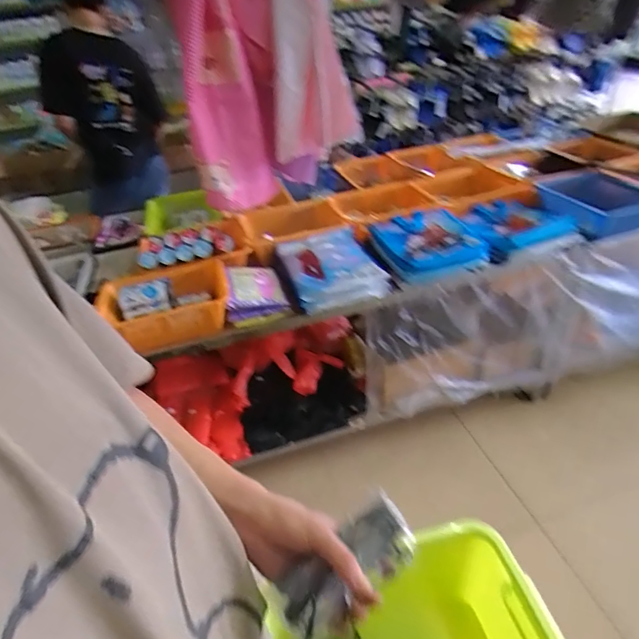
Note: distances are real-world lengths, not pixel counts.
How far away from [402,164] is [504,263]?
96.4 centimetres

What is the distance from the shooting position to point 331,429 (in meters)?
1.68

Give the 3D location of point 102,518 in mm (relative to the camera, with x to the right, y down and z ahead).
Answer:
(-132, 121, 268)

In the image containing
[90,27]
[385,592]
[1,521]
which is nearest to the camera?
[1,521]

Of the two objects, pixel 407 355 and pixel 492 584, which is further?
pixel 407 355

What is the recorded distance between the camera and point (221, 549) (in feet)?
1.29

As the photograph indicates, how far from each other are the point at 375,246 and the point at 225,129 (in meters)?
0.65

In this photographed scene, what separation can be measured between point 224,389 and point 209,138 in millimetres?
926

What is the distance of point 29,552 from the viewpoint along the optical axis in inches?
8.62

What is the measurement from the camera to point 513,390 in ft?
6.71

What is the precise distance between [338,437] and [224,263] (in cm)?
77.7

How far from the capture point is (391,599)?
110.0 cm

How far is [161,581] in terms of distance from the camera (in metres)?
0.31

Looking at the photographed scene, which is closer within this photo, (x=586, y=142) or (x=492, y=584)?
(x=492, y=584)

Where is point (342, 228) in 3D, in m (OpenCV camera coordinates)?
(0.084, -0.334, 1.607)

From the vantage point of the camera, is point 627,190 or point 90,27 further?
point 90,27

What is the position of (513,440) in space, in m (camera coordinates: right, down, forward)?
(0.818, 0.509, 1.848)

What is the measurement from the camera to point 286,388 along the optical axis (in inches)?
67.58

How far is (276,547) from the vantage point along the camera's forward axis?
1.410ft

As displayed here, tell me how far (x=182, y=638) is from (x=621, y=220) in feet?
6.08

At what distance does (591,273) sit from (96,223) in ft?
6.57

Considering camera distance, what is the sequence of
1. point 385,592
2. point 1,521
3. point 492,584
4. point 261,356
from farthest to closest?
point 261,356 > point 385,592 > point 492,584 > point 1,521

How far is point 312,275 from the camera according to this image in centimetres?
140.8
